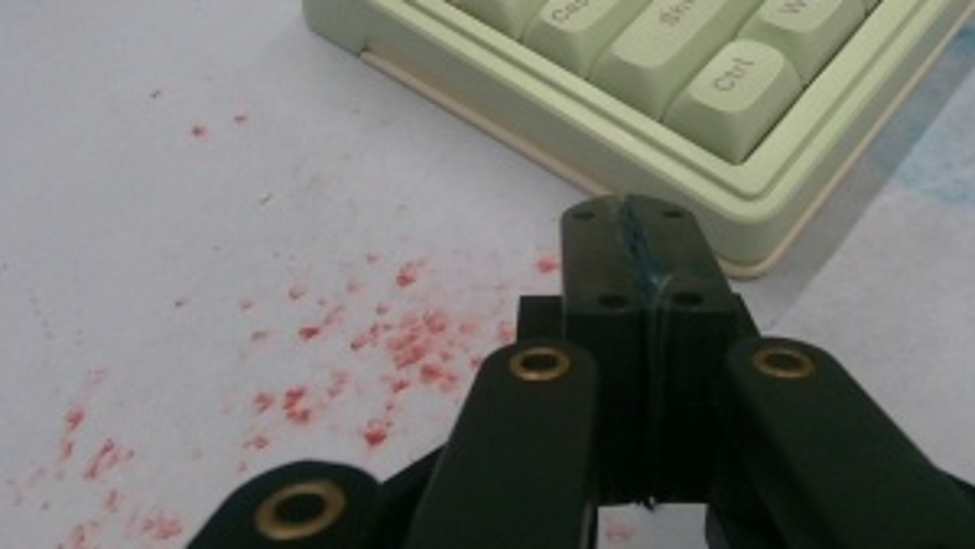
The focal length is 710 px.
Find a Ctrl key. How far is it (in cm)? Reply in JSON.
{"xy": [732, 82], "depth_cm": 13.2}
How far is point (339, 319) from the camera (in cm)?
15.6
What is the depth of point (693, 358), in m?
0.09
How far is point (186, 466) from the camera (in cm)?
14.6
